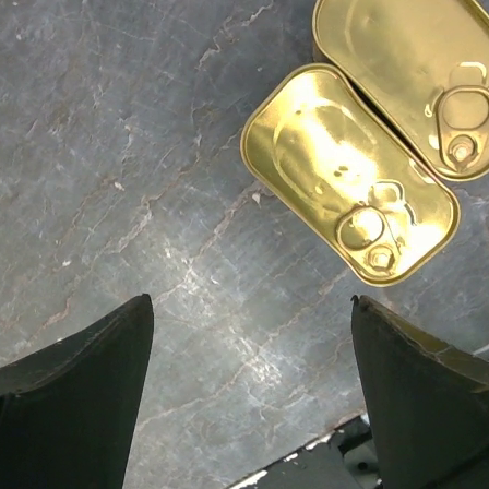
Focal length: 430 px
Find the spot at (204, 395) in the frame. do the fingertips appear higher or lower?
higher
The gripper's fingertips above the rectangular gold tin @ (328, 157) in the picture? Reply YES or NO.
NO
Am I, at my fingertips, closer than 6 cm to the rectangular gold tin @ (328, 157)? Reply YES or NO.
NO
